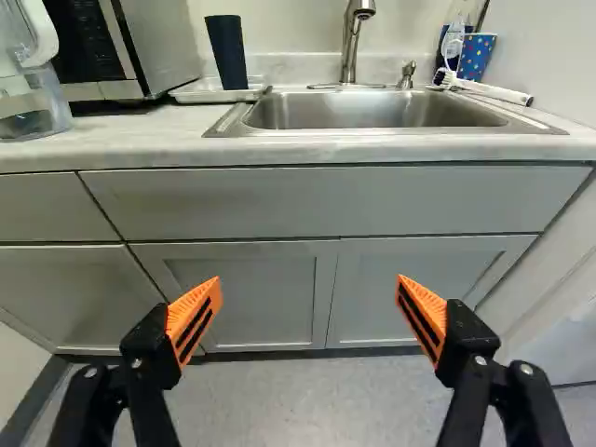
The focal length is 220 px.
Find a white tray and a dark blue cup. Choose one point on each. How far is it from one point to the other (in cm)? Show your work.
White tray: at (197, 94), depth ≈ 54.4 cm
Dark blue cup: at (227, 51), depth ≈ 56.4 cm
Difference across the image ≈ 14.0 cm
Depth difference = 56.4 − 54.4 = 2.0 cm
Straight-line distance = √(difference across the image² + depth difference²) = √(14.0² + 2.0²) = 14.1 cm
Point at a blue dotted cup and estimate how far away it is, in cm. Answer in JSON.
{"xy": [475, 55], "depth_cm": 64.7}
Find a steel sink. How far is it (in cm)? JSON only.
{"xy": [372, 112], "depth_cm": 74.5}
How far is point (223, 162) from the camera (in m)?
0.356
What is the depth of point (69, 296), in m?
0.587
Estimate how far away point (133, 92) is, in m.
0.453
